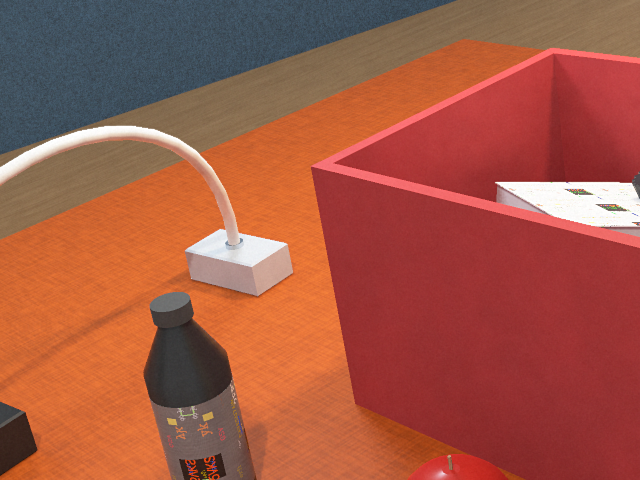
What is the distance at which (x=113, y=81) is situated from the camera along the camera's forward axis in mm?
4499

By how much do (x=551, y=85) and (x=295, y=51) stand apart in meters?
3.82

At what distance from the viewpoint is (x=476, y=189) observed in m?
1.07

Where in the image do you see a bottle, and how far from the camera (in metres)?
(194, 397), 0.878 metres

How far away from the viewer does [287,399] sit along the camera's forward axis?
106.3 cm

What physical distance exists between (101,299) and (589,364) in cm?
65.4

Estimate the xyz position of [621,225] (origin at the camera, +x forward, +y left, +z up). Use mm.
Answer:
(832, -206, 10)

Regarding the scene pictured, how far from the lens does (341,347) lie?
1.13 m

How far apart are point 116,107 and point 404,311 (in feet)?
12.25

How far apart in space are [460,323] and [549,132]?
30.1 centimetres

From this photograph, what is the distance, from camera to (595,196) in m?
0.96

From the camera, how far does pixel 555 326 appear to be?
0.81 m

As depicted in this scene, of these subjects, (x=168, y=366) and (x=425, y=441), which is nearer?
(x=168, y=366)

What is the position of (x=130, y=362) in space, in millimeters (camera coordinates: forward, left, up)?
(1173, 182, -118)

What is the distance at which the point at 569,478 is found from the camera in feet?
2.84

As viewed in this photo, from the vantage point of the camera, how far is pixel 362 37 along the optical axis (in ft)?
16.18

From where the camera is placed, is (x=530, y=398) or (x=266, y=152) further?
(x=266, y=152)

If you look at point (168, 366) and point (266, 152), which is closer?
point (168, 366)
